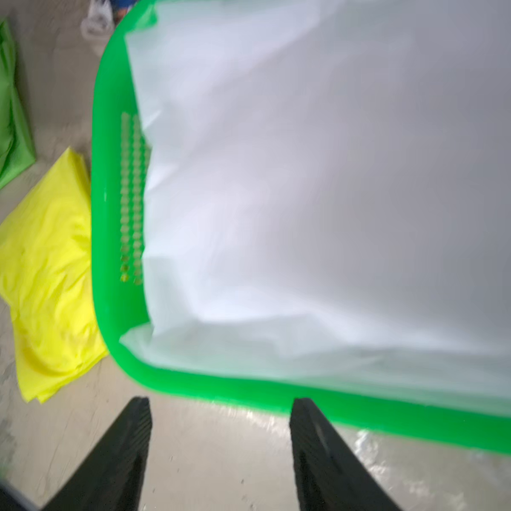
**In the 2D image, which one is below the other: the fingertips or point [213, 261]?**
the fingertips

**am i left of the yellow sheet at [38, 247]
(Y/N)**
N

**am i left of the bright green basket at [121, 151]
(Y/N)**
N

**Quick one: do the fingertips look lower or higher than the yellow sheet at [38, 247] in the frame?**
lower

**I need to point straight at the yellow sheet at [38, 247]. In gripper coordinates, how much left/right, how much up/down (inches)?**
left by 8.9 in, then down by 2.5 in

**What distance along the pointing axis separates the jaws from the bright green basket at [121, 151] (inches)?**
~7.0 in

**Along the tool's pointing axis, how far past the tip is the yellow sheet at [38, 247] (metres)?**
~0.255 m

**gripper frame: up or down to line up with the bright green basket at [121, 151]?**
up

